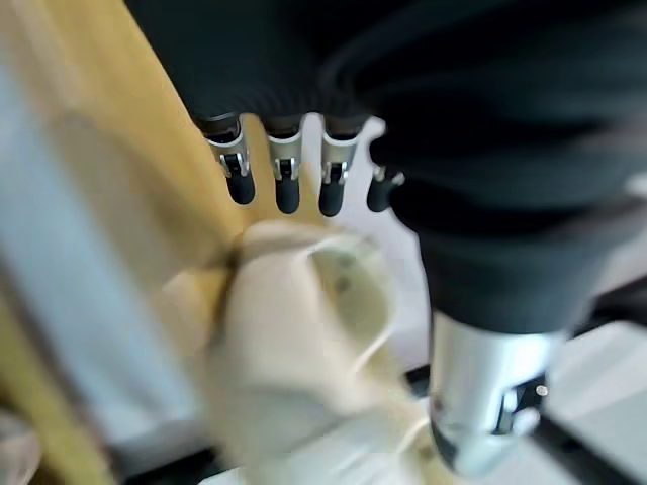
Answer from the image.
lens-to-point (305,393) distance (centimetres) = 19.1
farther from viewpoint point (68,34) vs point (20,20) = point (68,34)
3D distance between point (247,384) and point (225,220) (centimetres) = 12.1
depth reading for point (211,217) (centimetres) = 22.9
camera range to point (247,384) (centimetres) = 19.2
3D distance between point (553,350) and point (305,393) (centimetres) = 14.5
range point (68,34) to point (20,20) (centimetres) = 2.8
